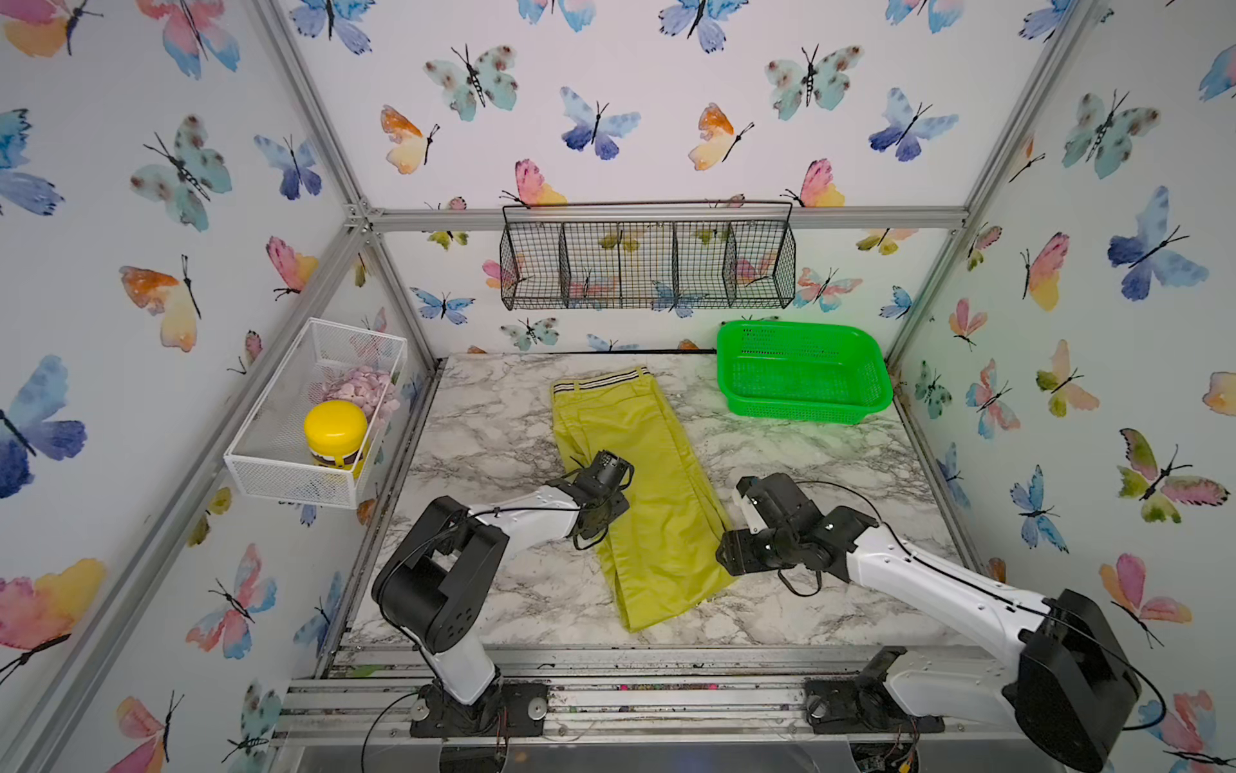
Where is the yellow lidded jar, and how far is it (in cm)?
(334, 431), 64.3 cm
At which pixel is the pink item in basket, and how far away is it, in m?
(370, 388), 0.701 m
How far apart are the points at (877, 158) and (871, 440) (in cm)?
57.1
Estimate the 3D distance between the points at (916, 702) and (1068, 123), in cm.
87.2
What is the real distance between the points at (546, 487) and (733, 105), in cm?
70.9
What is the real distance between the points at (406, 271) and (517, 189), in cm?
33.0
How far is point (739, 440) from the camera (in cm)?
108.5
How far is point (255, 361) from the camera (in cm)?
69.2
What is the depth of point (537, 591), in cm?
87.6
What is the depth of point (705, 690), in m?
0.777
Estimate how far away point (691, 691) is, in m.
0.778
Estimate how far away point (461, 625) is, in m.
0.483
